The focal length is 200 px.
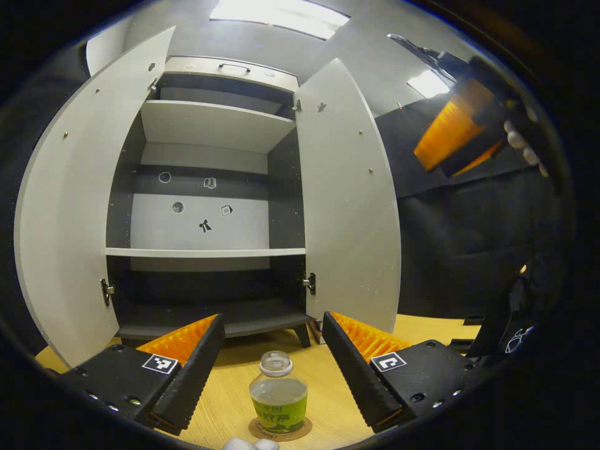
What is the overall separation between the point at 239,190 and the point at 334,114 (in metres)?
0.44

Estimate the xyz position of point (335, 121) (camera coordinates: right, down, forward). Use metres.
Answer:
(0.090, -0.271, 0.403)

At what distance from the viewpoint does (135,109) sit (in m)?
0.27

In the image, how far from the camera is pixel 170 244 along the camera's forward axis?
21.13 inches

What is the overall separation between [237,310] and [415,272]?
1.11 metres

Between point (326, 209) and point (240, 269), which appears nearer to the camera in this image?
point (326, 209)

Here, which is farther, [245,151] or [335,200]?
[245,151]

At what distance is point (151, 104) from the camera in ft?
1.03

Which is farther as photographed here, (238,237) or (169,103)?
(238,237)

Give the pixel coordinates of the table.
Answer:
(324, 387)

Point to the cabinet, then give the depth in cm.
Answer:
(215, 187), 63.3 cm

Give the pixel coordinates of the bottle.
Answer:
(278, 393)

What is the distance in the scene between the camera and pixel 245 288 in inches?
25.19

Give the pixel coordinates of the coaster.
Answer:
(300,431)

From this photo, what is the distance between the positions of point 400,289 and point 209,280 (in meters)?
1.11

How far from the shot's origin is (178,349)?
77 millimetres

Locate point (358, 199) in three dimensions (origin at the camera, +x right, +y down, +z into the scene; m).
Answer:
(0.112, -0.054, 0.365)

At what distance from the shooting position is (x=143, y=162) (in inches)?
19.23

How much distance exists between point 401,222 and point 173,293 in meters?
1.24

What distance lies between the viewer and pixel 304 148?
505 mm

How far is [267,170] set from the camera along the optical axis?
73.1cm
